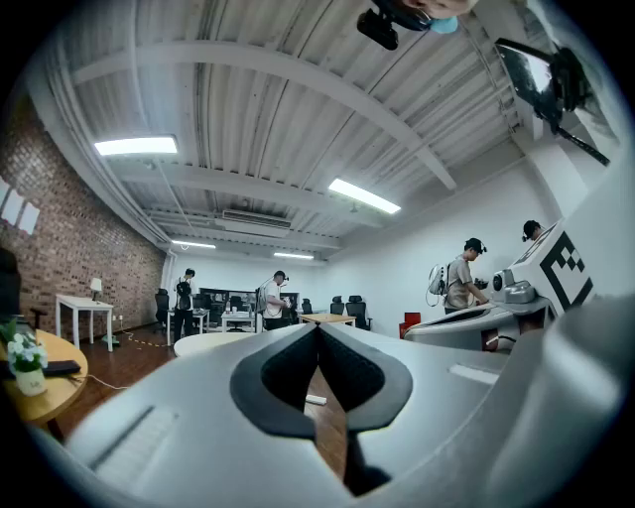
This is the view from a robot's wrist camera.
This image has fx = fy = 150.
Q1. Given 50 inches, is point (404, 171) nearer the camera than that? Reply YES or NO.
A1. NO

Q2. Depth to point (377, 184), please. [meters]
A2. ~2.290 meters

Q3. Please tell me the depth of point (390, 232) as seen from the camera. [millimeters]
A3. ~3121 millimeters

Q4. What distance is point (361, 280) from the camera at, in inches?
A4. ~150.6 inches

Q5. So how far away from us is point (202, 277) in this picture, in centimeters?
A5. ~414.8 centimeters

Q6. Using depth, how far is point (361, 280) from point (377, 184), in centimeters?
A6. ~246.1 centimeters

